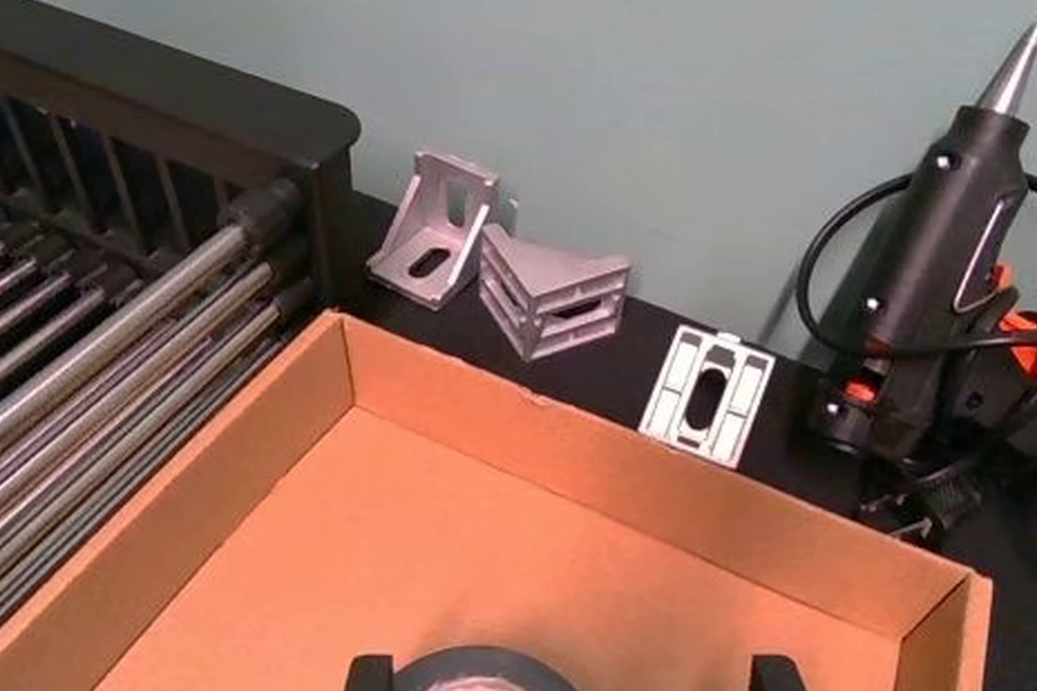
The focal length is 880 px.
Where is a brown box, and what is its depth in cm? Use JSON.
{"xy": [385, 495], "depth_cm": 27.2}
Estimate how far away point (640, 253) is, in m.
0.342
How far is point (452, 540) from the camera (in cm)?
26.3
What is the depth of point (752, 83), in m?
0.281
